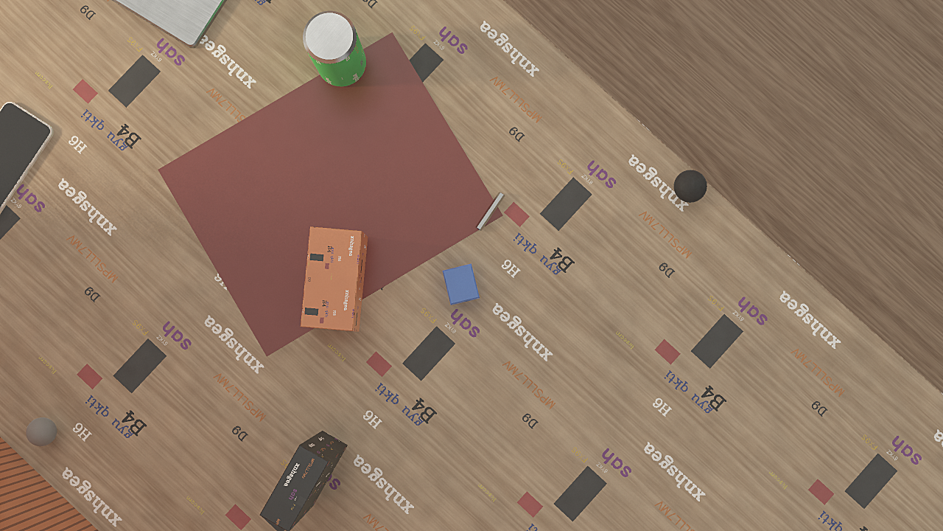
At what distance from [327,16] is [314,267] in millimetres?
308

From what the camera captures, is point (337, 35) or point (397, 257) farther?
point (397, 257)

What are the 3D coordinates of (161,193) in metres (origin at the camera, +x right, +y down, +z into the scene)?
(-0.411, -0.095, 1.352)

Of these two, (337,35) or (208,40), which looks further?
(208,40)

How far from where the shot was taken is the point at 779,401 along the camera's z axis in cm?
133.3

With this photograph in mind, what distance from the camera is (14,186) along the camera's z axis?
1.344 meters

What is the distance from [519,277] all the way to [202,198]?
433mm

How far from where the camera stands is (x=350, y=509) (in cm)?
132.2

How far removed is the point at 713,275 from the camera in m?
1.345

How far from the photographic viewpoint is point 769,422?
4.367 ft

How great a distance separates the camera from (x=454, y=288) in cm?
131.8

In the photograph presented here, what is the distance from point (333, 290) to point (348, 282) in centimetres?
2.1

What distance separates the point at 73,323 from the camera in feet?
4.393

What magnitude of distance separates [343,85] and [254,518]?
22.75 inches

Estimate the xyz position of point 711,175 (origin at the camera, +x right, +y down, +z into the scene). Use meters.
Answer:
(0.486, -0.183, 2.062)

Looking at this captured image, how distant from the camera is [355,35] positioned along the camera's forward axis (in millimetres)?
1245

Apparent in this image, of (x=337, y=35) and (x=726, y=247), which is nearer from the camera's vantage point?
(x=337, y=35)
